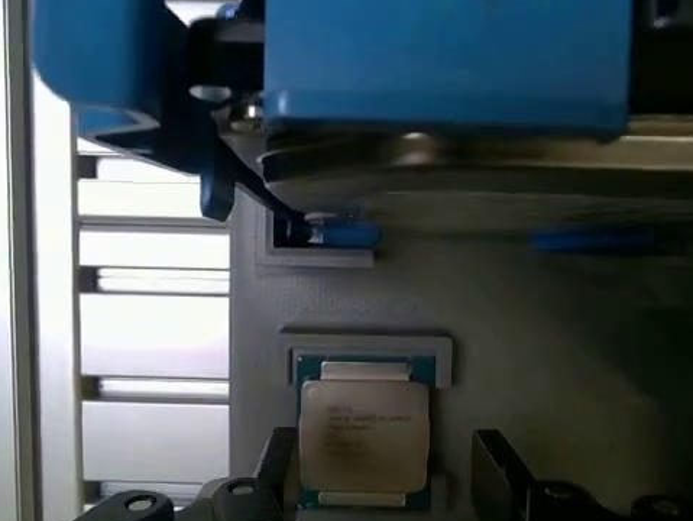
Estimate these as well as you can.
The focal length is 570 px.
Question: how far between the spot at (x=591, y=413) and the cpu at (x=365, y=446)
Answer: 3.1 in

Question: how far between the spot at (x=132, y=226) and the spot at (x=158, y=403)
Answer: 2.5 in

Question: how far between the spot at (x=459, y=282) and the spot at (x=389, y=479)
Answer: 2.7 in

Question: how far between the spot at (x=472, y=324) and the spot at (x=13, y=103)
Answer: 6.8 in

Question: From this vantage point, how far off is the spot at (x=591, y=413)?
Answer: 7.6 in

